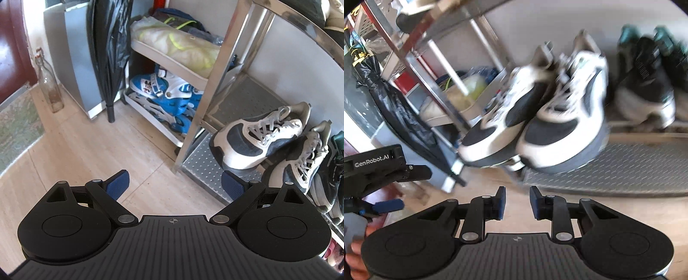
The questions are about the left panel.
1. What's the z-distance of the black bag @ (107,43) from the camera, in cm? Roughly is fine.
Around 37 centimetres.
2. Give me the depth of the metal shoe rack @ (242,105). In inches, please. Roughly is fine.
Depth: 15 inches.
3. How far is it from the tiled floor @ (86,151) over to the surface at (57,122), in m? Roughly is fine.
Around 0.24 metres, point to point.
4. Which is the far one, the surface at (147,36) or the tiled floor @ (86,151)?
My answer is the tiled floor @ (86,151).
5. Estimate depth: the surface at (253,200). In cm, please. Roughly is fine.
7 centimetres or so.
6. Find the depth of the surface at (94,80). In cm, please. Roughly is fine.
51 centimetres from the camera.
